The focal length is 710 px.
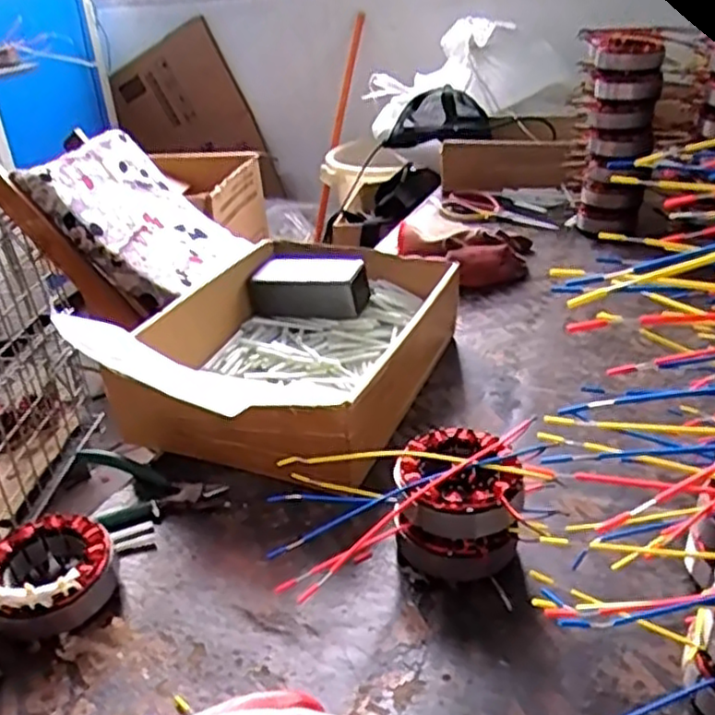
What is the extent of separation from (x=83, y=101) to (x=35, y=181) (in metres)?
0.751

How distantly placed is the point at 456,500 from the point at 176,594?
0.209 m

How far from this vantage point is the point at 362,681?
0.433 meters

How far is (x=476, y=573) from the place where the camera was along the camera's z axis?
49.3 centimetres

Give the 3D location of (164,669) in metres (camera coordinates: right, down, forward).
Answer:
(-0.121, 0.195, 0.445)

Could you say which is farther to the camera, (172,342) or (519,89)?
(519,89)

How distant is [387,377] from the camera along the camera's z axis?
1.957ft

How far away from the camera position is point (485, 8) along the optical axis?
1806mm

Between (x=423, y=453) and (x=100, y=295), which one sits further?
(x=100, y=295)

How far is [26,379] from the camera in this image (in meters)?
1.316

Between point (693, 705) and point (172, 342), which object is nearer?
point (693, 705)

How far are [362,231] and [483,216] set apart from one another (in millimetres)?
306

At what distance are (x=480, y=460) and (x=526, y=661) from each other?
0.127m

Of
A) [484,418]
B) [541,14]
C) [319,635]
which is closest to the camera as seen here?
[319,635]

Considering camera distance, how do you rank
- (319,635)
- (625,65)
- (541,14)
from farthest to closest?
(541,14) > (625,65) > (319,635)

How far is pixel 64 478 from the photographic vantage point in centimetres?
138.6

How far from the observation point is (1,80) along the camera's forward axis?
1.605m

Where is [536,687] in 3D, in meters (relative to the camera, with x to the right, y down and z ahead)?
(0.106, 0.197, 0.425)

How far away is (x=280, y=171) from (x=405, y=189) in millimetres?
1026

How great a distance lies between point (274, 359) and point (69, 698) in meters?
0.383

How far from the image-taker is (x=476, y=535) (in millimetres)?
464

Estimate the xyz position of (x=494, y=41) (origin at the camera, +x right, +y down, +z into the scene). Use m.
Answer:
(0.284, -0.657, 1.480)

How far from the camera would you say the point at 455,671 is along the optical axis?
43.7 centimetres
